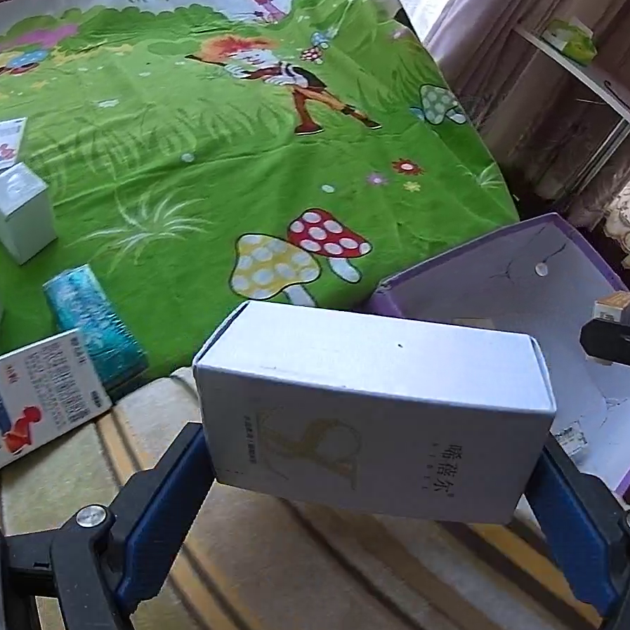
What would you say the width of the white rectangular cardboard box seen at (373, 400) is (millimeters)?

Best guess: 51 mm.

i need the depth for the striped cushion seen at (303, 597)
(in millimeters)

I'd estimate 104 mm.

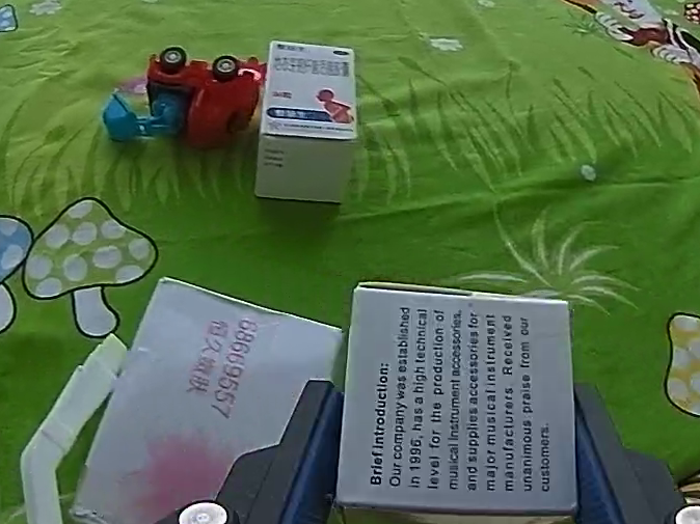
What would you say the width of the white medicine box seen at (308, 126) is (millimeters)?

Best guess: 41 mm.

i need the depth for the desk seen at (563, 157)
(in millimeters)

I'd estimate 355 mm.

